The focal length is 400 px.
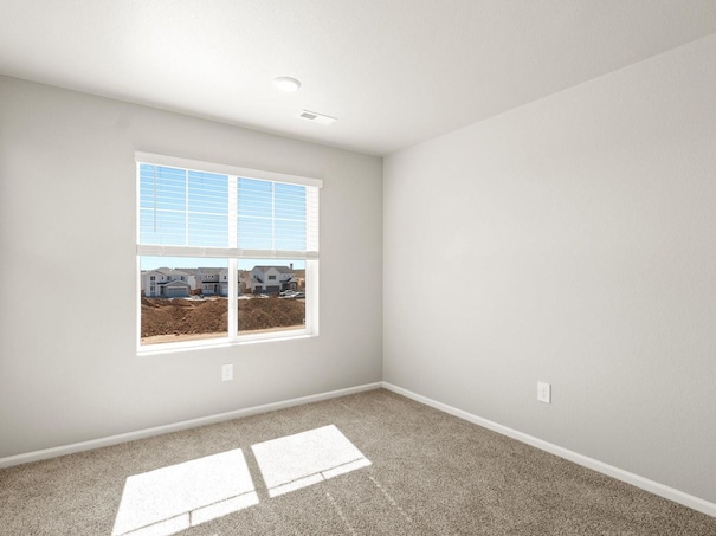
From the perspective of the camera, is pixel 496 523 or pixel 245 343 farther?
pixel 245 343

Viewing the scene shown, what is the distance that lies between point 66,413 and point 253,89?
2.50 m

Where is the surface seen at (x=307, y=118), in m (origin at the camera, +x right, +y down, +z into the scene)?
(-0.40, -1.18, 3.20)

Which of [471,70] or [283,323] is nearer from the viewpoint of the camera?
[471,70]

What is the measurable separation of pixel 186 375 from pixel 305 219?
5.59 ft

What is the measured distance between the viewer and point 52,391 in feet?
8.67

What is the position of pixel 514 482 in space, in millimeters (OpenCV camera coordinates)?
(906, 1243, 2327)

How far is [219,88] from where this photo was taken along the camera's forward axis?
268cm

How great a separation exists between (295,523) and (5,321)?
2.17 metres

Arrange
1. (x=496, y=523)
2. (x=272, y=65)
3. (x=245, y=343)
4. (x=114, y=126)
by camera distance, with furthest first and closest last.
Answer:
(x=245, y=343), (x=114, y=126), (x=272, y=65), (x=496, y=523)

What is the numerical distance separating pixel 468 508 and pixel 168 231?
274 centimetres

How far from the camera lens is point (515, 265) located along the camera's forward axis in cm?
298

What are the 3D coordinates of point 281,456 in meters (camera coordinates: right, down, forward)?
(-0.51, 1.25, 2.66)

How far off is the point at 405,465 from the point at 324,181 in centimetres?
254

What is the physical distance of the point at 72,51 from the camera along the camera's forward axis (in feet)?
7.36

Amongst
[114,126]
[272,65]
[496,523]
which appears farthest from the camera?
[114,126]

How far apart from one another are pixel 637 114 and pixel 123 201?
3359 millimetres

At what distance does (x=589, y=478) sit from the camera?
2.37m

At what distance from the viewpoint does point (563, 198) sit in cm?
269

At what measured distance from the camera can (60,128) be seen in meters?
2.68

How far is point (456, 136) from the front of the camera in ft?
11.3

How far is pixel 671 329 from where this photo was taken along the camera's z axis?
7.16 feet

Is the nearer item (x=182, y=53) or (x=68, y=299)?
(x=182, y=53)
